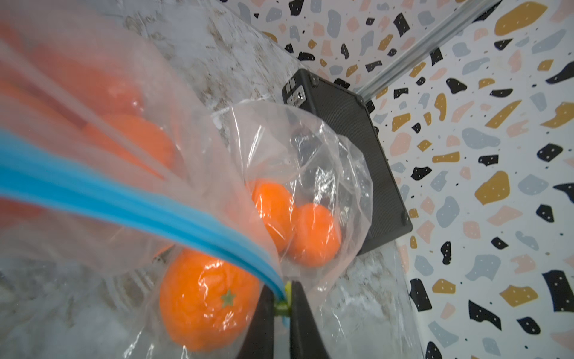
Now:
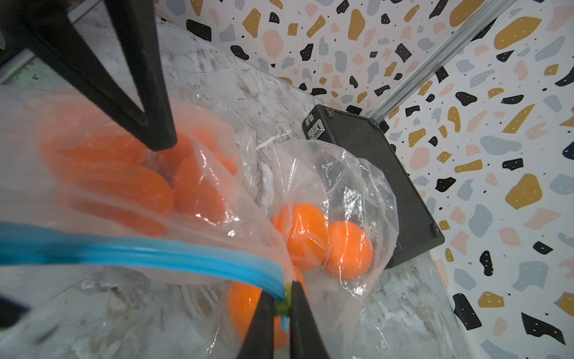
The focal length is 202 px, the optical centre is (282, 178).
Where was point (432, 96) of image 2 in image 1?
[423, 79]
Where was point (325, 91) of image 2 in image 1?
[313, 58]
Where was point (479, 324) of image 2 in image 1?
[429, 307]
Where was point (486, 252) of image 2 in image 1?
[448, 243]
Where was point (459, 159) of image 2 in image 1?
[438, 149]
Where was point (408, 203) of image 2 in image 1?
[383, 189]
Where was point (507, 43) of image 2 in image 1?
[508, 29]
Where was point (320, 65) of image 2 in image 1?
[310, 24]
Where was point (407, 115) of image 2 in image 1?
[395, 97]
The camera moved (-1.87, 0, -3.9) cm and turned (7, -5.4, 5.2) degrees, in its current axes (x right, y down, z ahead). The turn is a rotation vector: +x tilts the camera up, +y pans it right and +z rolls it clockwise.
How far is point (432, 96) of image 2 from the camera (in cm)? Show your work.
In image 1: (423, 79)
Lens distortion: small, but non-square pixels can throw off triangulation
Depth by eye ≈ 55.9 cm
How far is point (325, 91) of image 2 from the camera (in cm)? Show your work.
In image 1: (313, 58)
Lens distortion: small, but non-square pixels can throw off triangulation
Depth by eye ≈ 63.0 cm
